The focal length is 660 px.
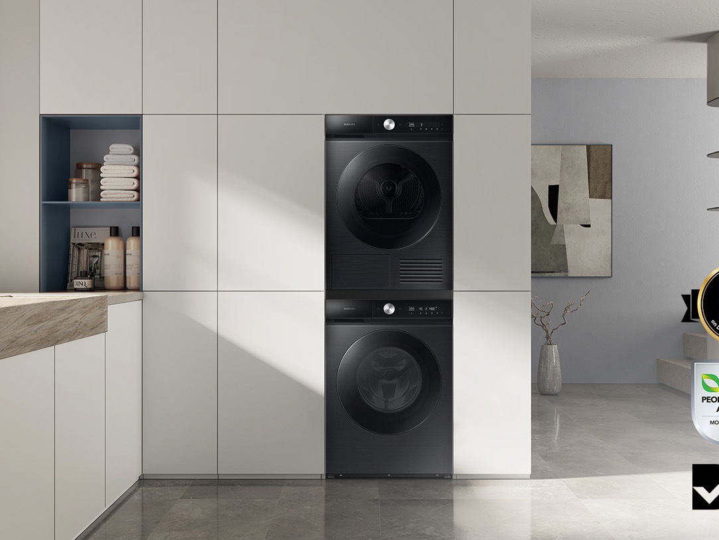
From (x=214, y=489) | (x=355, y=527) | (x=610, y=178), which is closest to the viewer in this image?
(x=355, y=527)

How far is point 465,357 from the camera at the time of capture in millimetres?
3030

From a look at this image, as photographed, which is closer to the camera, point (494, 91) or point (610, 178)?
point (494, 91)

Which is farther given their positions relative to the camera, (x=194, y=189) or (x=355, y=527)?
(x=194, y=189)

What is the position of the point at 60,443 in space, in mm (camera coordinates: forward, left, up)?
(2239, 1011, -585)

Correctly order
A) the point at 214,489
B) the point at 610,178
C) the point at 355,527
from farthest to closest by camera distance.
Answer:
the point at 610,178 > the point at 214,489 > the point at 355,527

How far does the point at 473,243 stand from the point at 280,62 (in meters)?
1.23

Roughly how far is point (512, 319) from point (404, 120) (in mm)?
1054

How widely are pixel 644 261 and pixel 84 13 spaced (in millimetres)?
4690

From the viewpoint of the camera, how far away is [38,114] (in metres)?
3.08

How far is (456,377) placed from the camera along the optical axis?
3.03 meters

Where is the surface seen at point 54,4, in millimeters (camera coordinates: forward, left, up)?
(3067, 1412, 1231)

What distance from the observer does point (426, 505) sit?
2.75 metres

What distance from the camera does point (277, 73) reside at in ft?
10.0

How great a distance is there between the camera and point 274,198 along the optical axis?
10.0ft

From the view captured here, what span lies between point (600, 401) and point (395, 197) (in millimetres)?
2850

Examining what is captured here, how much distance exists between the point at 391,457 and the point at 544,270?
3.06m

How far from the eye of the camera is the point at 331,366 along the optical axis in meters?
3.05

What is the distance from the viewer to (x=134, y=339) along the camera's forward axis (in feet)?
9.77

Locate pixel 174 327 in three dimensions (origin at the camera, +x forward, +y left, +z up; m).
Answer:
(3.08, 0.86, -0.27)

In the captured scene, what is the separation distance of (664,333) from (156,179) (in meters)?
4.56

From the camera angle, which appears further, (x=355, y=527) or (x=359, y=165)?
(x=359, y=165)

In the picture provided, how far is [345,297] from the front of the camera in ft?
10.1
